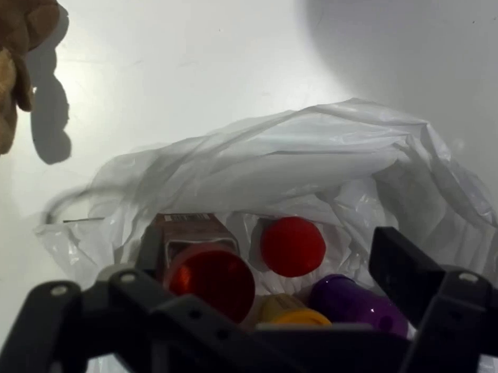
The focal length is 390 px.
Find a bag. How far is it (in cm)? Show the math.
Position in the image: (345, 165)
Endpoints: (90, 206), (485, 189)
Apparent size = √((485 - 90)² + (206 - 189)²) = 395 px
Physical size ≈ 26.4 cm
Distance = focal length · physical size / apparent size = 390 · 26.4 / 395 = 26.1 cm
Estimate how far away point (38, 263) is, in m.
0.28
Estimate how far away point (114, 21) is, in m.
0.27
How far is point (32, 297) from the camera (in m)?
0.10
